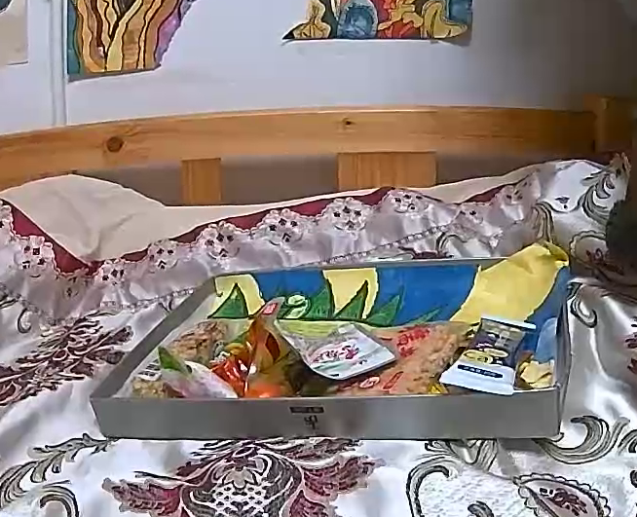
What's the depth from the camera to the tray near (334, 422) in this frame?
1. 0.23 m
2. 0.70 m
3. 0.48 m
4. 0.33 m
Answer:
3
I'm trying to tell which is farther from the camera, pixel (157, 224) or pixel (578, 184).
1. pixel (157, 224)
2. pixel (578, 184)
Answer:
1
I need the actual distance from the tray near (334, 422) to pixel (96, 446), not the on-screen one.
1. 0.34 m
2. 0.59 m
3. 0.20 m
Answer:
3
